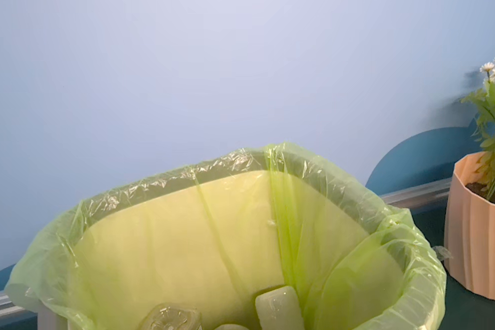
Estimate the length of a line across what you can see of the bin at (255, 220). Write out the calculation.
Actual size ≈ 25.6 cm
Opposite edges: (27, 308), (443, 304)
Apparent size = √((443 − 27)² + (308 − 304)²) = 416 px
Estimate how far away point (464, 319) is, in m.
0.551
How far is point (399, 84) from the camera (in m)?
0.578
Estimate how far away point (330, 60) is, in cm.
51.2
